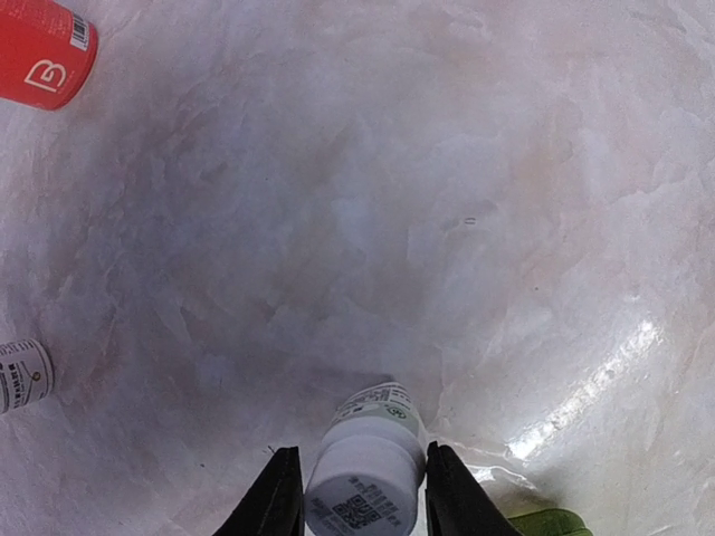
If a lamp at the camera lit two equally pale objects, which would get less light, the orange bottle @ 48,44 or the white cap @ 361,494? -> The orange bottle
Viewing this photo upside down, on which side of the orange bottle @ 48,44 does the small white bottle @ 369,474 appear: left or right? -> Left
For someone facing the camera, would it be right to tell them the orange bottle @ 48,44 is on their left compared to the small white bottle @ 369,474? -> No
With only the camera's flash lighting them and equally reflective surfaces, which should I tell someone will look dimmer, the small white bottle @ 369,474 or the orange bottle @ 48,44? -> The orange bottle
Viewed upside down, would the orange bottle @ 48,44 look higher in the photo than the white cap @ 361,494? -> No
